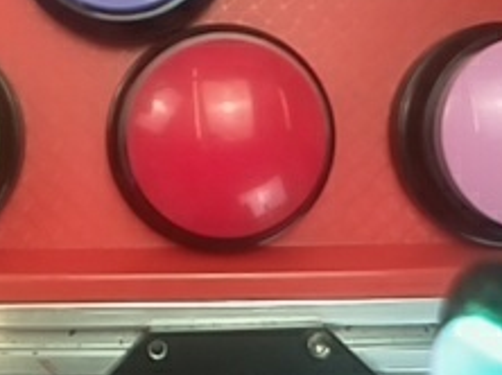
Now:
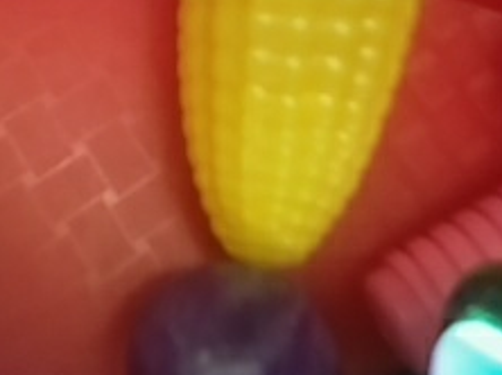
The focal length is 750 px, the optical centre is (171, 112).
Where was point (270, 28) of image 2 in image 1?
out of view
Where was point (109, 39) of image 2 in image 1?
out of view
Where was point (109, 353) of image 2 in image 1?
out of view
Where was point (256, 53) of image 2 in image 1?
out of view
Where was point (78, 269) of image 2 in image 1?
out of view
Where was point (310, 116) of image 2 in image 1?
out of view
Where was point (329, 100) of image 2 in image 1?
out of view
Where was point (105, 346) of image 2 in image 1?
out of view
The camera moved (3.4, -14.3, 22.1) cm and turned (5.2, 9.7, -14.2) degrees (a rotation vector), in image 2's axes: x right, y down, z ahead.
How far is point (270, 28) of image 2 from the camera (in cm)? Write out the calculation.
Match in image 1: out of view, so can't triangulate
Depth by eye ≈ 9.1 cm
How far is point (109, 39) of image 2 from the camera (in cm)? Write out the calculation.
Match in image 1: out of view, so can't triangulate
Depth by eye ≈ 11.1 cm
